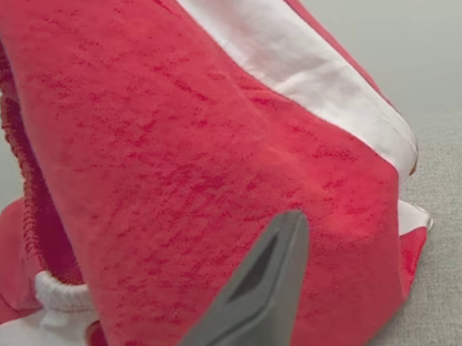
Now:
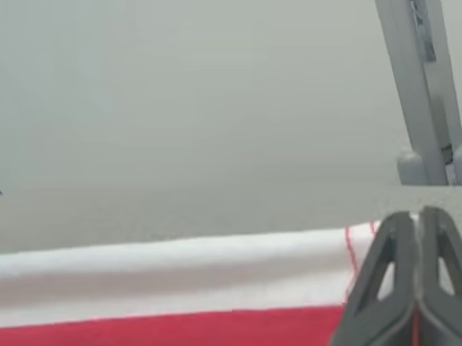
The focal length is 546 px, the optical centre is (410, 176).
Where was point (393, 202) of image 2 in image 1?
hidden
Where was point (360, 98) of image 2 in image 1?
hidden
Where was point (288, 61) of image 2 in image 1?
hidden
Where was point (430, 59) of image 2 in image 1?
hidden
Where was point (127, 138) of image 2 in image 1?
out of view
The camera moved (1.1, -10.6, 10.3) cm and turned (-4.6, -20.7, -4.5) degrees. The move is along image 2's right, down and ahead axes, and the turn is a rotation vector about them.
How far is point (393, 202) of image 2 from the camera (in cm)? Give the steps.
Same point in image 1: hidden, so can't triangulate
Depth ≈ 42.5 cm
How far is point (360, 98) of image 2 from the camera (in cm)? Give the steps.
Same point in image 1: hidden, so can't triangulate
Depth ≈ 71.6 cm
